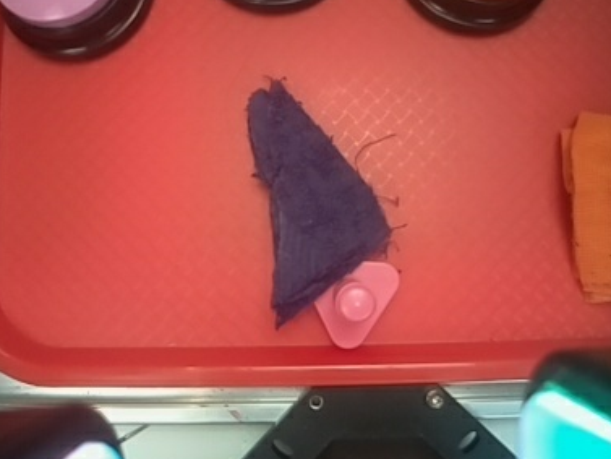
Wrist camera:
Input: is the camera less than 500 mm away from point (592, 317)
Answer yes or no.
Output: Yes.
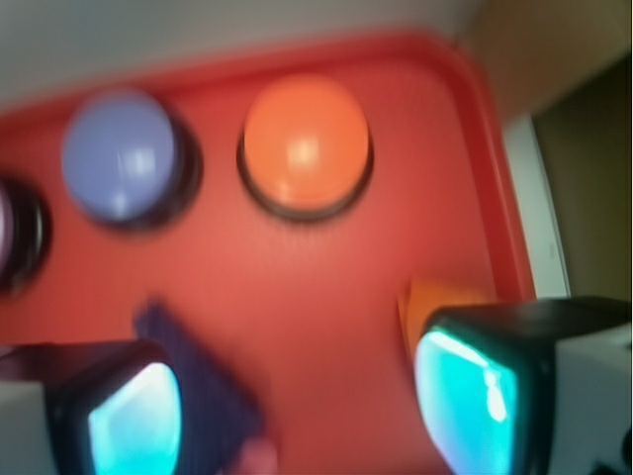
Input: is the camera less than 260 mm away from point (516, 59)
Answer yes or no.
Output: Yes.
